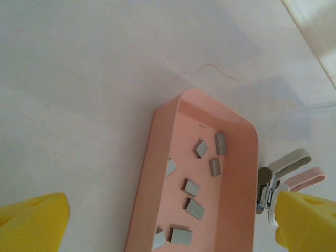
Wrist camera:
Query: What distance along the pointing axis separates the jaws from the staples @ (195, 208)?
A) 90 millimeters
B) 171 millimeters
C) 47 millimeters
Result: A)
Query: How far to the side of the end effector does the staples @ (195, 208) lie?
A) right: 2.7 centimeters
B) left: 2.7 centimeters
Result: A)
